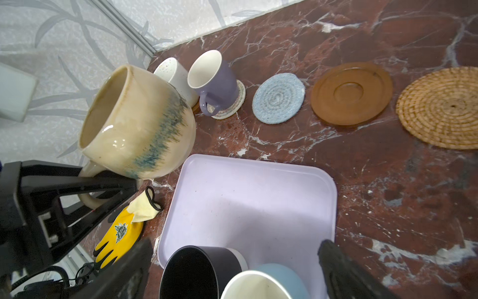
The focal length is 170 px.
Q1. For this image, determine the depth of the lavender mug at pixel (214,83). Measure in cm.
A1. 33 cm.

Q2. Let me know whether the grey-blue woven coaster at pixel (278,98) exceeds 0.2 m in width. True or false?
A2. False.

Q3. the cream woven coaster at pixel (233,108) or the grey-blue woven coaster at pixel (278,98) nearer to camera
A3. The grey-blue woven coaster.

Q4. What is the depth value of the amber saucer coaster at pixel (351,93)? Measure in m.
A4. 0.27 m.

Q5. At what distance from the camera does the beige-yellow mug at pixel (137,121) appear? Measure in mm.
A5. 134 mm.

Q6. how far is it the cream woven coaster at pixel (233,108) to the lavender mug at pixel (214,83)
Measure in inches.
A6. 3 in.

